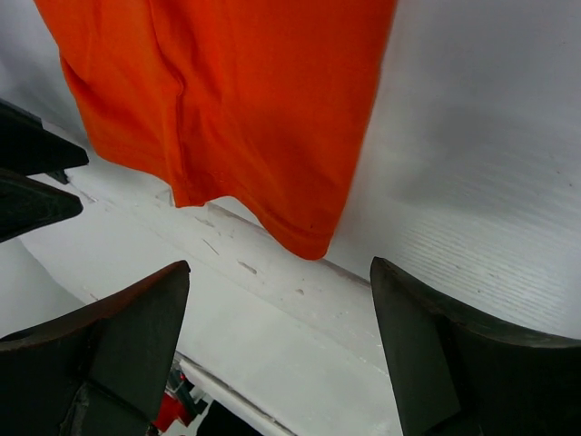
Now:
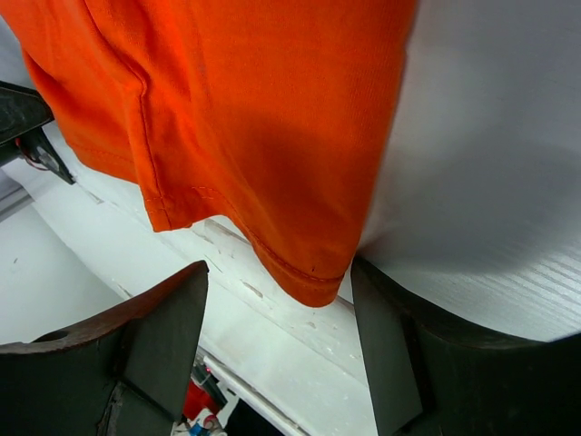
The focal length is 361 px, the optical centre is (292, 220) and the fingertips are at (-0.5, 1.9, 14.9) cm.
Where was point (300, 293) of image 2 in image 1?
[300, 249]
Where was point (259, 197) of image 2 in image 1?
[272, 173]
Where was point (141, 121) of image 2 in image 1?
[175, 115]
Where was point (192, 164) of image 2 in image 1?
[209, 153]
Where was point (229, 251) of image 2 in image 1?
[229, 232]
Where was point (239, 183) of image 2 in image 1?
[255, 164]
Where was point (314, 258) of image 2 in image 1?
[312, 218]
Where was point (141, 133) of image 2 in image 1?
[174, 125]
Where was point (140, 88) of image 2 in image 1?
[178, 90]
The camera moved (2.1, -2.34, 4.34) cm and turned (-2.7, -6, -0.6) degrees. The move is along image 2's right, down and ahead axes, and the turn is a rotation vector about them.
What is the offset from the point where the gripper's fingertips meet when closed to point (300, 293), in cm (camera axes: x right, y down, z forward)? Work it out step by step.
Same point in image 1: (300, 249)
Lens distortion: small
Without the rotation = (300, 249) rotated by (2.7, 6, 0.6) degrees = (338, 232)
Parallax in y = 232 - 293 = -61 px
Pixels from centre = 232 - 220 = 12 px
Depth = (focal length × move down - pixels from centre × move ahead) / parallax = (361 × (-2.34) - 12 × 4.34) / (-61) = (-844.74 - 52.08) / (-61) = -896.82 / (-61) = 14.7 cm
Right of the camera = (x - centre x) × depth / focal length = (300 - 292) × 14.7 / 361 = 0.3 cm
Down from the camera = (y - centre y) × depth / focal length = (293 - 220) × 14.7 / 361 = 3.0 cm
From the fingertips = (right, down, depth) - fingertips = (0.3, 3.0, 14.7) - (-0.5, 1.9, 14.9) = (0.8, 1.1, -0.2) cm
Between the fingers? yes
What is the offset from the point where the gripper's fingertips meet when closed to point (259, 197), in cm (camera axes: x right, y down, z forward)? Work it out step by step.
Same point in image 1: (272, 173)
Lens distortion: small
Without the rotation = (272, 173) rotated by (2.7, 6, 0.6) degrees = (310, 156)
Parallax in x = 310 - 259 = 51 px
Pixels from centre = 310 - 292 = 18 px
Depth = (focal length × move right - pixels from centre × move ahead) / parallax = (361 × 2.1 - 18 × 4.34) / 51 = (758.1 - 78.12) / 51 = 679.98 / 51 = 13.3 cm
Right of the camera = (x - centre x) × depth / focal length = (259 - 292) × 13.3 / 361 = -1.2 cm
Down from the camera = (y - centre y) × depth / focal length = (197 - 220) × 13.3 / 361 = -0.8 cm
From the fingertips = (right, down, depth) - fingertips = (-1.2, -0.8, 13.3) - (-0.5, 1.9, 14.9) = (-0.7, -2.7, -1.6) cm
Between the fingers? no
